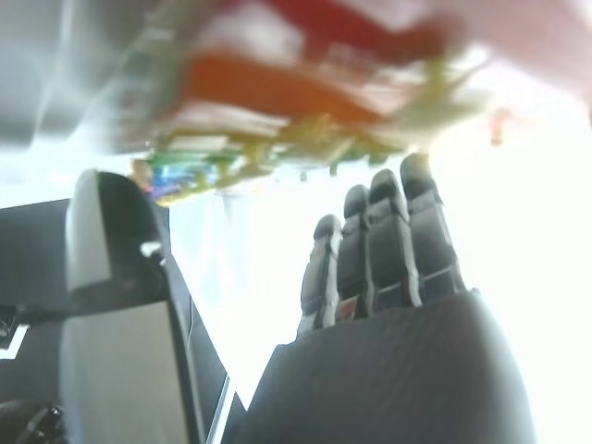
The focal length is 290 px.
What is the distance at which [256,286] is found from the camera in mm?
419

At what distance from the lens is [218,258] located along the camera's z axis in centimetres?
44.4
